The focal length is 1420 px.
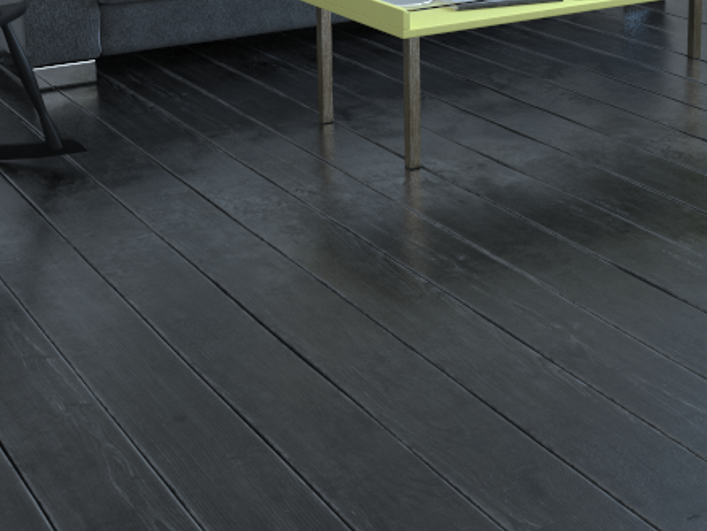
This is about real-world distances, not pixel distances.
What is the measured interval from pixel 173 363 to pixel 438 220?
805 millimetres

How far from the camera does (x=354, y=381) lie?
237 cm

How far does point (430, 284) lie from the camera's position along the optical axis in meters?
2.72

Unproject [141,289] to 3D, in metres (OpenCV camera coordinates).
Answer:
(-0.40, 0.04, 2.72)

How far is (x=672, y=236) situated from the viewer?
293cm

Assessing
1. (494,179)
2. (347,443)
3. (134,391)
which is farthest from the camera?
(494,179)

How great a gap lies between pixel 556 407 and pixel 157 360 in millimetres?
660

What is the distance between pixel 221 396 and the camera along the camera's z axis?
233 centimetres

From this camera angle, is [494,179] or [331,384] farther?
[494,179]

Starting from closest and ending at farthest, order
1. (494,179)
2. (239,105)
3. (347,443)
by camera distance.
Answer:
1. (347,443)
2. (494,179)
3. (239,105)

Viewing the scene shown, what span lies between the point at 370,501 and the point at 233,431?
28cm

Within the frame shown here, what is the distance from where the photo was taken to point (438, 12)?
3.28 meters

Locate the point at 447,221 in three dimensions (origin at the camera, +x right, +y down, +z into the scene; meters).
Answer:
(0.20, -0.09, 3.02)

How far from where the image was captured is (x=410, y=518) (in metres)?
2.01

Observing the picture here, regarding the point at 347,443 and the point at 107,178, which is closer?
the point at 347,443

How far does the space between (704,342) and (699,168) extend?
920 mm

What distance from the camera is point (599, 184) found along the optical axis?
3222mm

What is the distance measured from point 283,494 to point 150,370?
1.45 ft

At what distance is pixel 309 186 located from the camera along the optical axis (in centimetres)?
323

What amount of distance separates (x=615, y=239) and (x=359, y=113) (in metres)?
1.04

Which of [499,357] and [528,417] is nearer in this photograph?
[528,417]

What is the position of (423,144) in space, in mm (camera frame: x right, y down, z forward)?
(173, -293, 3504)

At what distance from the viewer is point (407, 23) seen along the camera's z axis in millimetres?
3109
